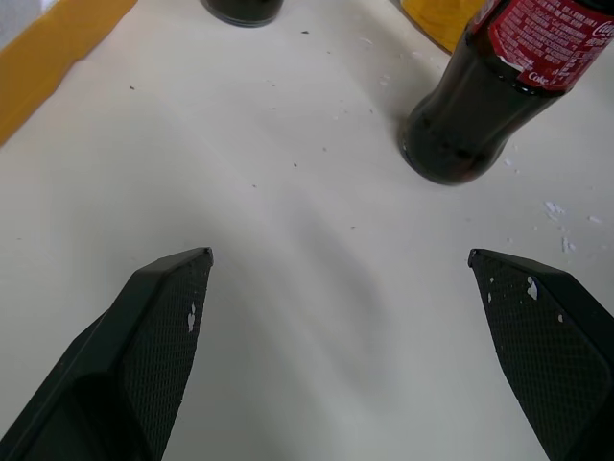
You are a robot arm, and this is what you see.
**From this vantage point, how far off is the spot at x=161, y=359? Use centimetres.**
7.0 cm

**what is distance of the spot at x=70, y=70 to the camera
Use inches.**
7.9 in

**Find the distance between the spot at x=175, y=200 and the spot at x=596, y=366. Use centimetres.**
16.5 cm

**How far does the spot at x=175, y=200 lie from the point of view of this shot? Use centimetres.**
17.8 cm

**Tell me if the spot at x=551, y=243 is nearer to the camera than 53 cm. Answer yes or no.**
yes

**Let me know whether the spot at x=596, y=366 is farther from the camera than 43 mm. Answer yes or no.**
yes

